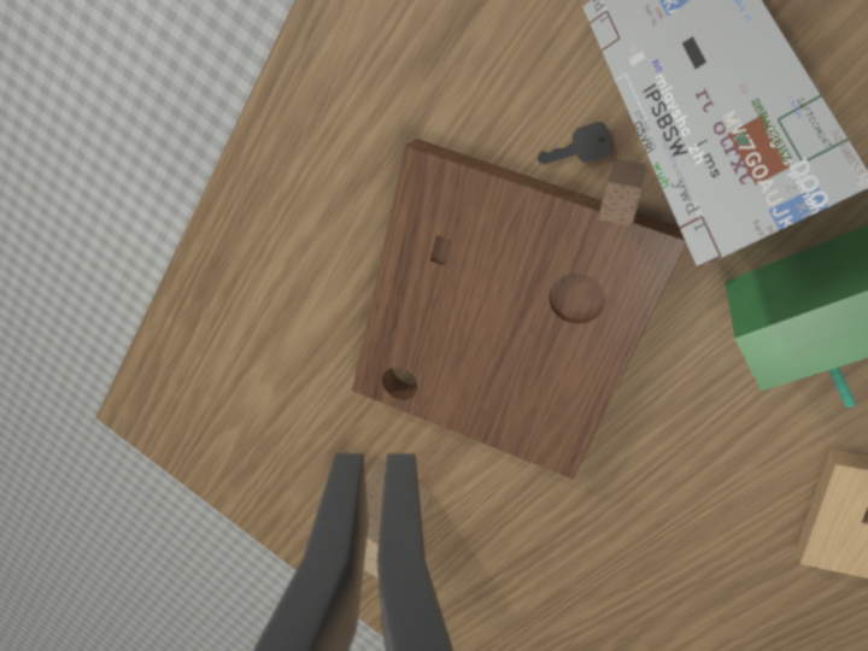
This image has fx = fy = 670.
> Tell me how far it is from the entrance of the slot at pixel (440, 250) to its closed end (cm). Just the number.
0.4
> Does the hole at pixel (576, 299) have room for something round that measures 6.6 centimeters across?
no
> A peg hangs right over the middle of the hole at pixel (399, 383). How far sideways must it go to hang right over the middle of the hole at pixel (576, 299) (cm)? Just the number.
14.9
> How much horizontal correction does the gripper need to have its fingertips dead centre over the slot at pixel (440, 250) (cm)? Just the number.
11.3
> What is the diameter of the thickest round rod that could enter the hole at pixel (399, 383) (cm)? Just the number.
2.8
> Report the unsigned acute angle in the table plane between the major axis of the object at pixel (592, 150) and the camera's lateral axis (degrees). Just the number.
21
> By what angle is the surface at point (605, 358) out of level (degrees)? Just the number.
0
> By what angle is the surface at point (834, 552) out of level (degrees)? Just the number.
0
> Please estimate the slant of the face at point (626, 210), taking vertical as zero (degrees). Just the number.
90
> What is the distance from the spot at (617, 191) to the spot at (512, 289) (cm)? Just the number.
10.5
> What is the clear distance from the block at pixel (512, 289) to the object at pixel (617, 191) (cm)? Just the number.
0.6
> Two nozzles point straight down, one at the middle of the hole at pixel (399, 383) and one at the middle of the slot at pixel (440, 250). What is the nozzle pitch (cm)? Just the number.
11.3
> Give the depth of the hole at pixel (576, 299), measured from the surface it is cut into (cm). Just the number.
0.7
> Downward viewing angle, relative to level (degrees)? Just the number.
58
